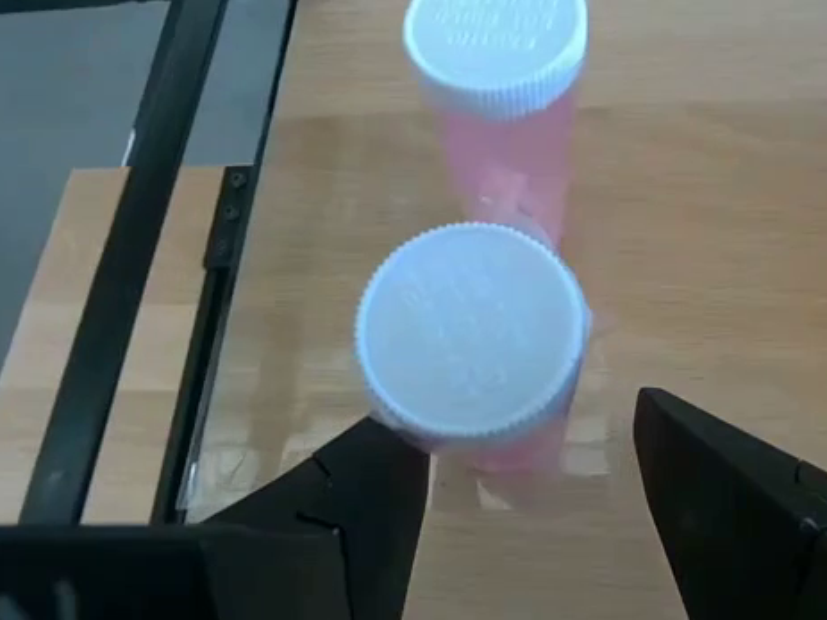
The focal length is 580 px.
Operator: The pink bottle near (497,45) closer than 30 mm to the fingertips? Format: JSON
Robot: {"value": false}
